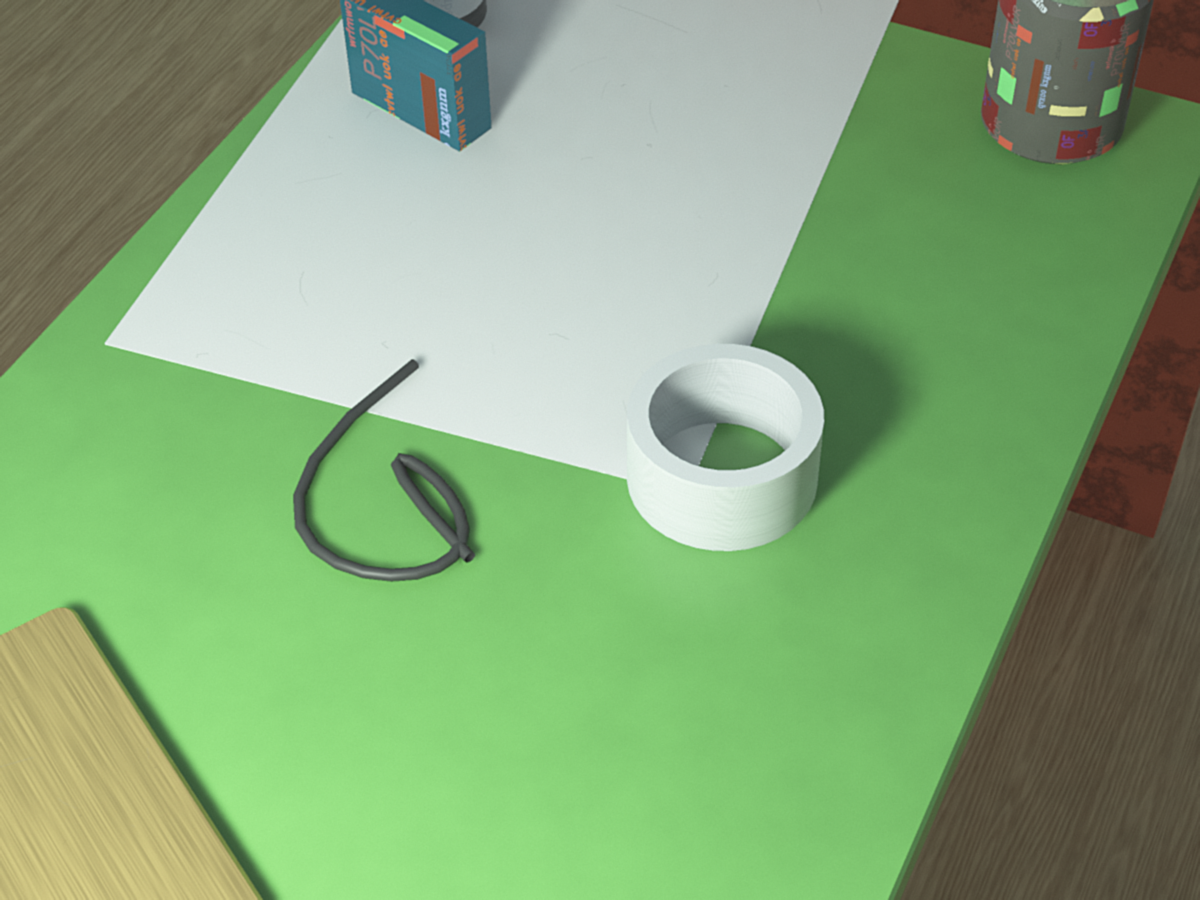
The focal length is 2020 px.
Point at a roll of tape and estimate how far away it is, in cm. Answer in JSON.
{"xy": [731, 399], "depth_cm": 104.4}
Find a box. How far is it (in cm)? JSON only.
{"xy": [419, 67], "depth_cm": 118.3}
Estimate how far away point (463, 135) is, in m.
1.20
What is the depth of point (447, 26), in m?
1.17
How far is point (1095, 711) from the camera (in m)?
1.86
